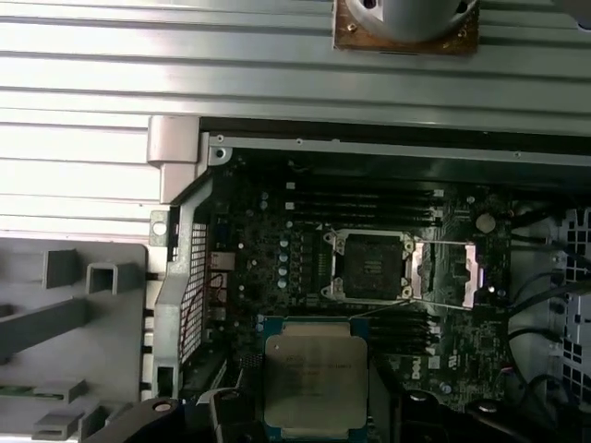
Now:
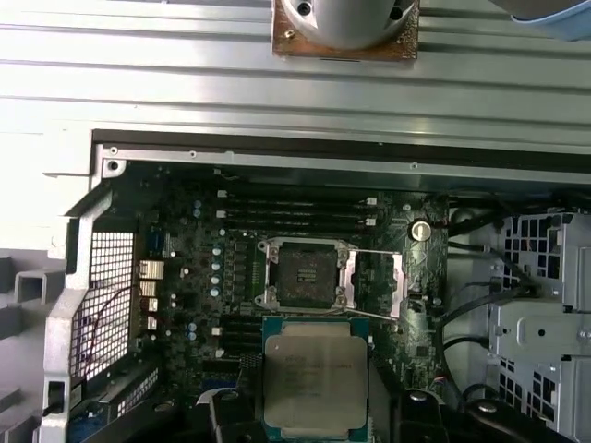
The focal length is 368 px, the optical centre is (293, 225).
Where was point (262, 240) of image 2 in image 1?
[328, 232]
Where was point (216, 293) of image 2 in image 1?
[284, 285]
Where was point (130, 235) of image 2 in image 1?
[205, 226]
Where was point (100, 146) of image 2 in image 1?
[206, 134]
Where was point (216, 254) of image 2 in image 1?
[283, 246]
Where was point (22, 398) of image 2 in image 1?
[87, 389]
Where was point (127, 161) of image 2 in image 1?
[233, 149]
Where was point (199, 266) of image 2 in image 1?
[264, 257]
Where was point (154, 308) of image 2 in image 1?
[223, 299]
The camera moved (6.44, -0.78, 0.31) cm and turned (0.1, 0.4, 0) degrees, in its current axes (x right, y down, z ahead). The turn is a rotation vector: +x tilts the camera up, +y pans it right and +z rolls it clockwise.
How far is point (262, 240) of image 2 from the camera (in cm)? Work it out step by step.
In image 1: (328, 232)
Lens distortion: small
Corrected for the turn = (328, 232) rotated by (-0.1, -0.4, 0) degrees = (325, 233)
Disparity in x = 325 - 262 = 63 px
Pixels from centre = 325 - 293 = 32 px
Depth = (focal length × move right - pixels from centre × move ahead) / disparity = (368 × 6.44 - 32 × 0.31) / 63 = (2369.92 - 9.92) / 63 = 2360 / 63 = 37.5 cm
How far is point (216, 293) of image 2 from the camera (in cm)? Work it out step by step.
In image 1: (284, 285)
Lens distortion: small
Corrected for the turn = (284, 285) rotated by (-0.1, -0.4, 0) degrees = (281, 286)
Disparity in x = 281 - 216 = 65 px
Pixels from centre = 281 - 293 = -12 px
Depth = (focal length × move right - pixels from centre × move ahead) / disparity = (368 × 6.44 - (-12) × 0.31) / 65 = (2369.92 - (-3.72)) / 65 = 2373.64 / 65 = 36.5 cm
